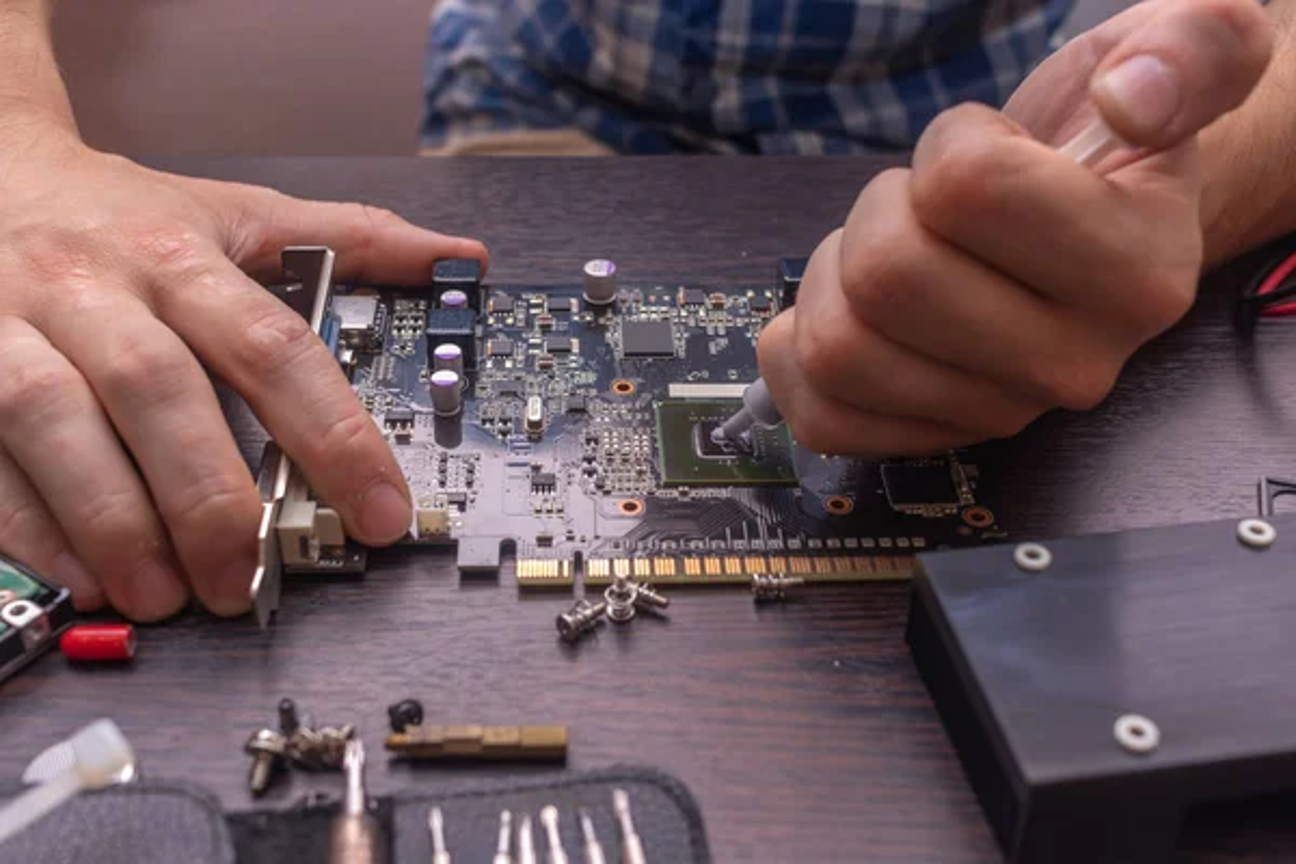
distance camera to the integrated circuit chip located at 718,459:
0.41 meters.
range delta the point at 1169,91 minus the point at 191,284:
-0.06 meters.
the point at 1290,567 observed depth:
0.36 meters.
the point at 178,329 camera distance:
0.40 meters.
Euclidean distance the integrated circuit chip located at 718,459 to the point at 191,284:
0.12 meters.
